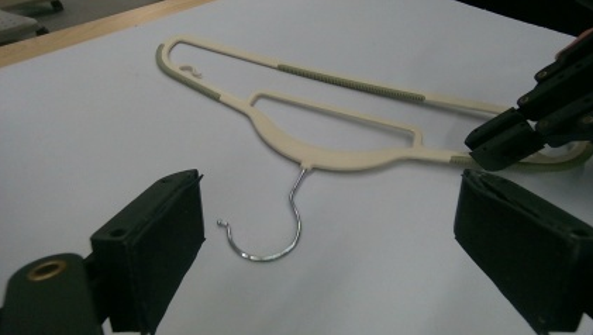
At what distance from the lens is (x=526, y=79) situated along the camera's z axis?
322mm

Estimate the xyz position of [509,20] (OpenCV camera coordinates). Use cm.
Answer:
(29.3, -20.3, 41.7)

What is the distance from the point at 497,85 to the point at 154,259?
0.36m

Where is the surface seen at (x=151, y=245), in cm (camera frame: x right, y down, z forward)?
(-3.2, 1.7, 6.8)

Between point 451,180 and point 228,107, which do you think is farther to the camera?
point 228,107

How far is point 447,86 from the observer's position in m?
0.31

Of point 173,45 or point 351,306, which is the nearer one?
point 351,306

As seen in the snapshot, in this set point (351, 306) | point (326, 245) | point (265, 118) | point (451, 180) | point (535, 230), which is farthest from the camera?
point (265, 118)

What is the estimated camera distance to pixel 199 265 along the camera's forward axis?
17.9 centimetres

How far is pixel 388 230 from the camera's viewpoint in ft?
0.65

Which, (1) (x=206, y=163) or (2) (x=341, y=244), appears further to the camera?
(1) (x=206, y=163)

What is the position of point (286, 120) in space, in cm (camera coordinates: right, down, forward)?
(-0.9, -4.1, 26.5)

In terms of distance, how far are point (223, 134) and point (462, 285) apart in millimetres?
198

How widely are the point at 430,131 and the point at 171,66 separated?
256 mm

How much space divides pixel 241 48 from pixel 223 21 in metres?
0.07

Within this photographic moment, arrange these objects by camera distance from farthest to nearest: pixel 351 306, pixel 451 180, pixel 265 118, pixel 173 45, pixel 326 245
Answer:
pixel 173 45
pixel 265 118
pixel 451 180
pixel 326 245
pixel 351 306

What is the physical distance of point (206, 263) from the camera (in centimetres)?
17.9

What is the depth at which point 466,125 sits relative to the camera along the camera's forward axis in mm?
270

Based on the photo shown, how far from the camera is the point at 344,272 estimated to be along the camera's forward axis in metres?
0.18

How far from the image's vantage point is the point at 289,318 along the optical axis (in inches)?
6.38

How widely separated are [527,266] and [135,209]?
9.1 cm

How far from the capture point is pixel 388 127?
264mm

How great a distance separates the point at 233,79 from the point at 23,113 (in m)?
0.18
